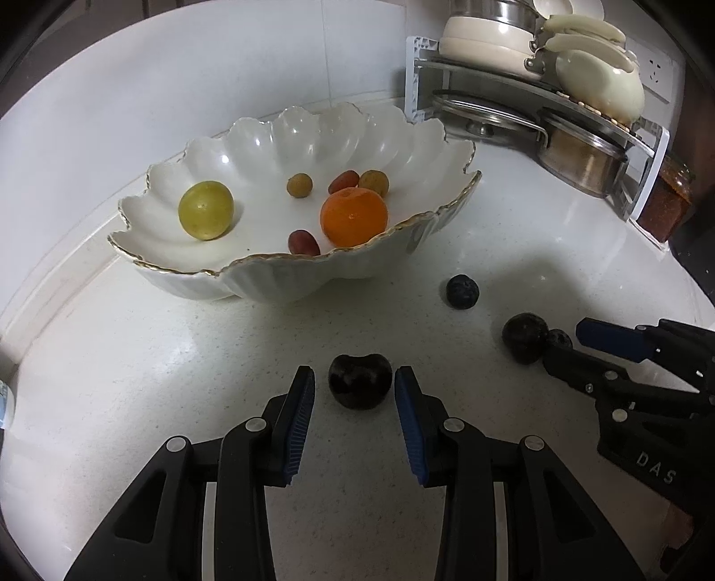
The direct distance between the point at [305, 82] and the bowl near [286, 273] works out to three hundred forty-four millimetres.
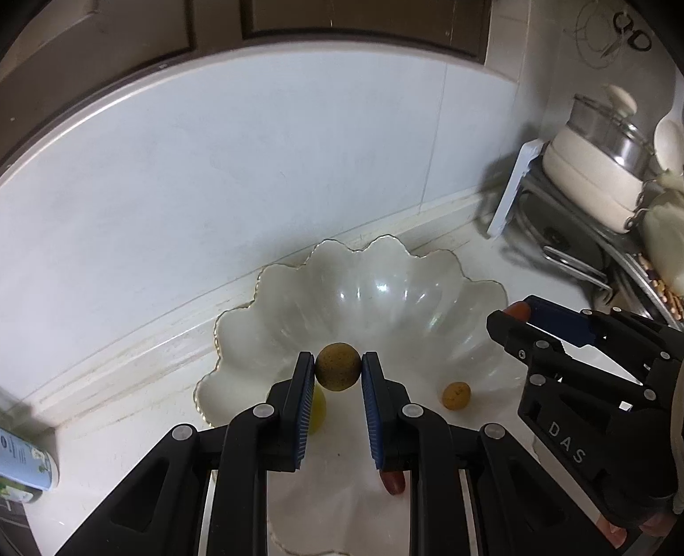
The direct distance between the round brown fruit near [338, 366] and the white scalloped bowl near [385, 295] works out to one hundred sixty-nine millimetres.
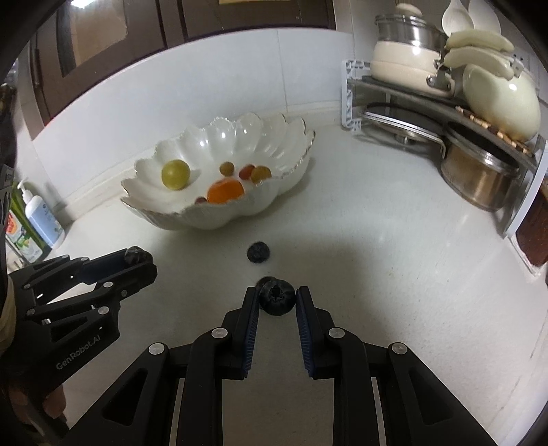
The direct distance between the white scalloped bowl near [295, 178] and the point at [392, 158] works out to two hundred thirty-three millimetres.
